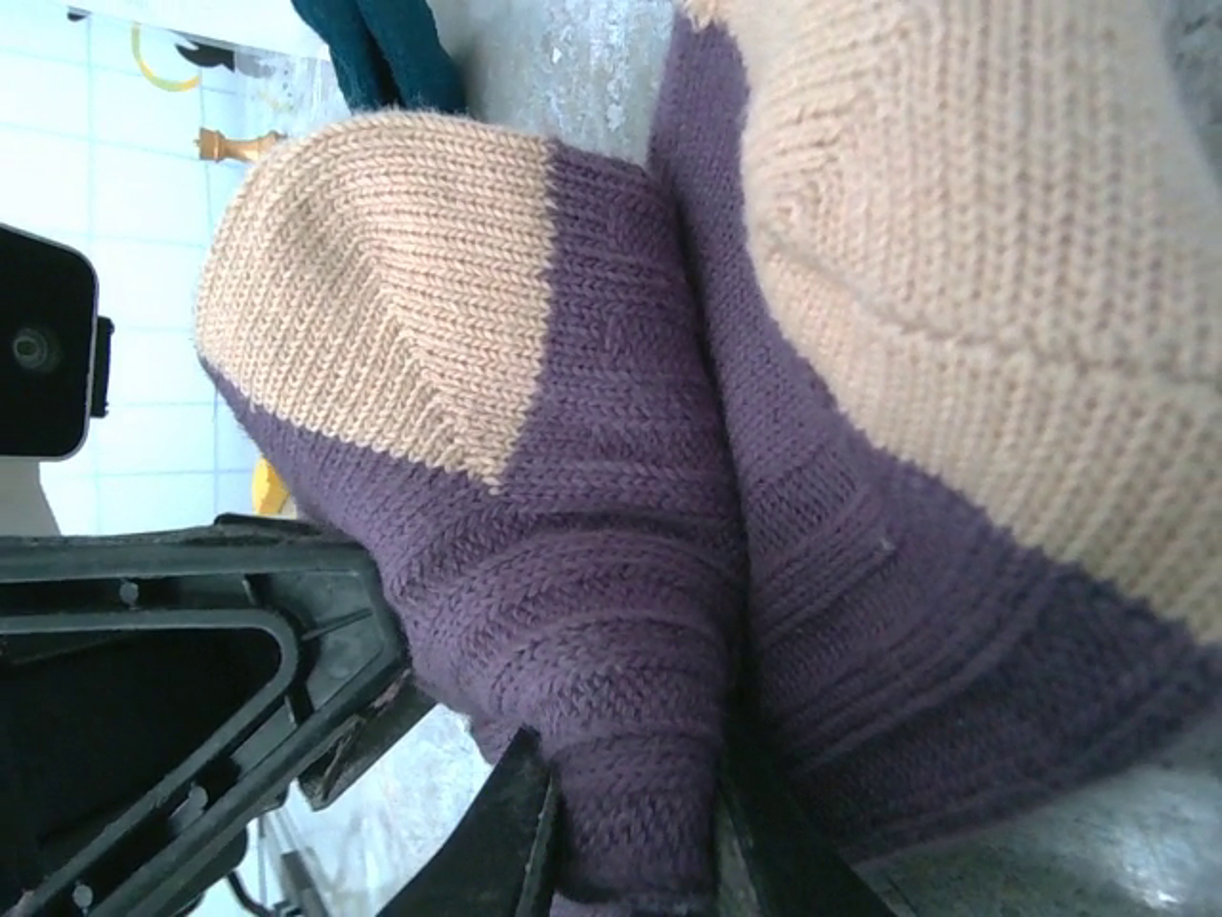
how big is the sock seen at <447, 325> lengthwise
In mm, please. Roughly 74 millimetres.
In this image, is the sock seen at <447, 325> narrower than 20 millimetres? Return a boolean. false
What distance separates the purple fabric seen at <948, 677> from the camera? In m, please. Depth: 0.067 metres.
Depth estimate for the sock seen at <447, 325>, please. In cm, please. Estimated at 8.3 centimetres.
